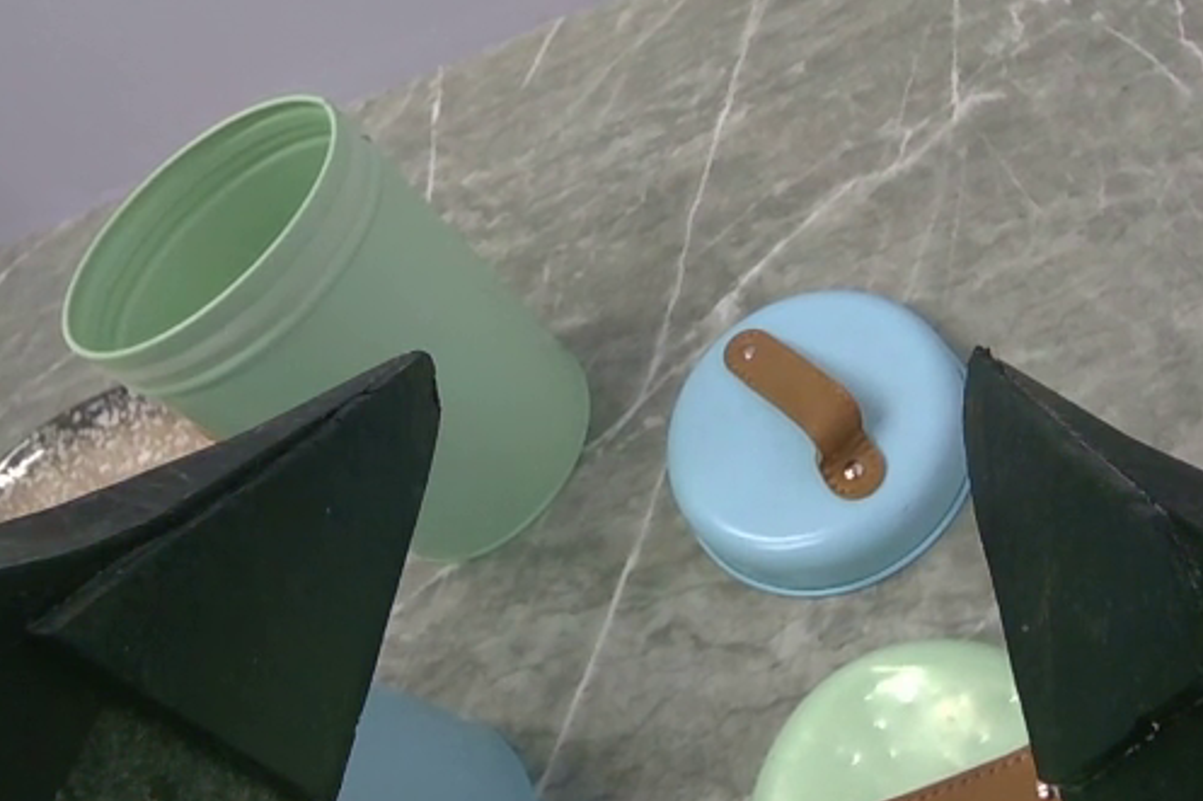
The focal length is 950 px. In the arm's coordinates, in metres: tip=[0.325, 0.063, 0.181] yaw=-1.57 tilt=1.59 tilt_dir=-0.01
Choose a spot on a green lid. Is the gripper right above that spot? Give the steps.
Green lid: at (916, 775)
Where the gripper would land: (953, 674)
Gap right in the image ≈ -0.013 m
Gap up in the image ≈ -0.023 m
Image right, in the arm's axes = (cos(yaw), sin(yaw)) = (cos(-1.57), sin(-1.57)) = (0.001, -1.000)
Image up, in the arm's axes = (-sin(yaw), cos(yaw)) = (1.000, 0.001)
Move = gap right · image right + gap up · image up = -0.013 · (0.001, -1.000) + (-0.023) · (1.000, 0.001) = (-0.023, 0.013) m
New position = tip + move = (0.325, 0.063) + (-0.023, 0.013) = (0.302, 0.076) m
Length of the move = √((-0.023)² + 0.013²) = 0.026 m
Lined up (within 0.02 m)? 0.026 ≥ 0.02, so no
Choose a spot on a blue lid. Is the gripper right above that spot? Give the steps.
Blue lid: at (836, 441)
Where the gripper would land: (953, 674)
Gap right in the image ≈ -0.022 m
Gap up in the image ≈ 0.069 m
Image right, in the arm's axes = (cos(yaw), sin(yaw)) = (cos(-1.57), sin(-1.57)) = (0.001, -1.000)
Image up, in the arm's axes = (-sin(yaw), cos(yaw)) = (1.000, 0.001)
Move = gap right · image right + gap up · image up = -0.022 · (0.001, -1.000) + 0.069 · (1.000, 0.001) = (0.069, 0.022) m
New position = tip + move = (0.325, 0.063) + (0.069, 0.022) = (0.394, 0.085) m
Length of the move = √(0.069² + 0.022²) = 0.072 m
Lined up (within 0.02 m)? 0.072 ≥ 0.02, so no
